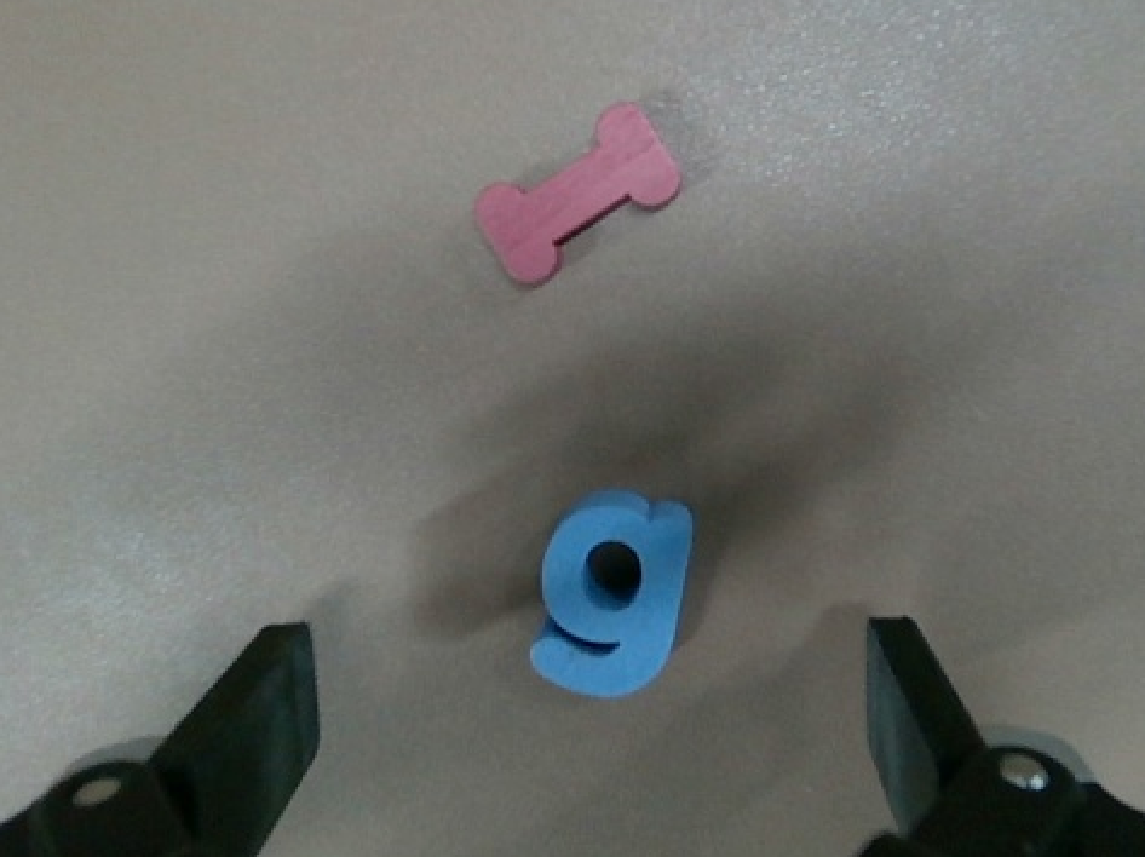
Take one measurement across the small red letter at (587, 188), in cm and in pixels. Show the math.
Actual size ≈ 3.2 cm
Edge pixels: (493, 250), (662, 140)
Size in pixels = √((662 - 493)² + (250 - 140)²) = 202 px
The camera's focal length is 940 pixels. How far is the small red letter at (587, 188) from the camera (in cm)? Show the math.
Distance from the camera = focal length × actual size / size in pixels = 940 × 3.2 / 202 = 14.9 cm
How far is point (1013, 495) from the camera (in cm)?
15.3
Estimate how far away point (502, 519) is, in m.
0.16
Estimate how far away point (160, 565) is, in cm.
16.6
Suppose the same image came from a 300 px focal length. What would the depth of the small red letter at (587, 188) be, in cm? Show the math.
Distance from the camera = focal length × actual size / size in pixels = 300 × 3.2 / 202 = 4.8 cm
